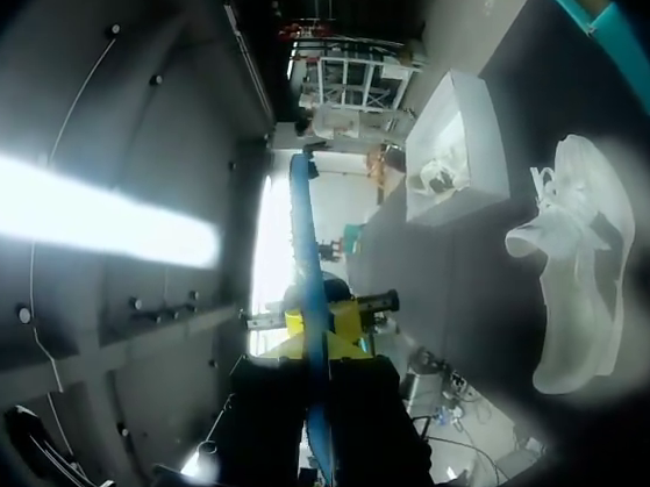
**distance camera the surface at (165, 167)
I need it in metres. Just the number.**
2.55

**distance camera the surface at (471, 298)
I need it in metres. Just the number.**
0.47

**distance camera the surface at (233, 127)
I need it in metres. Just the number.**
3.97

